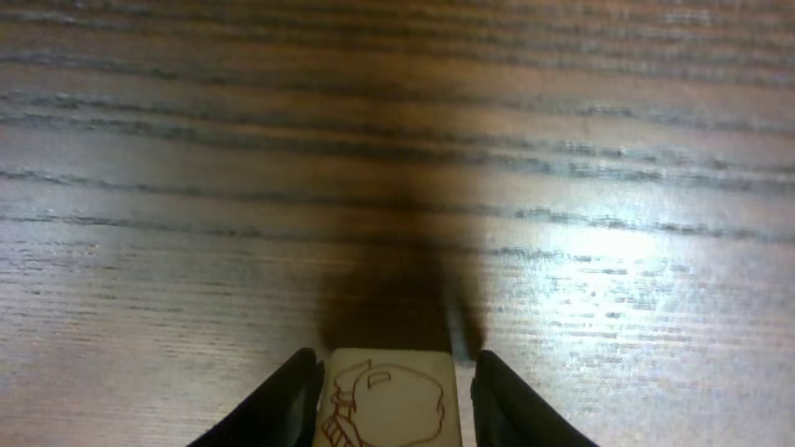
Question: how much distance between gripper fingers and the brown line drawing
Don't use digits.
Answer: One centimetre

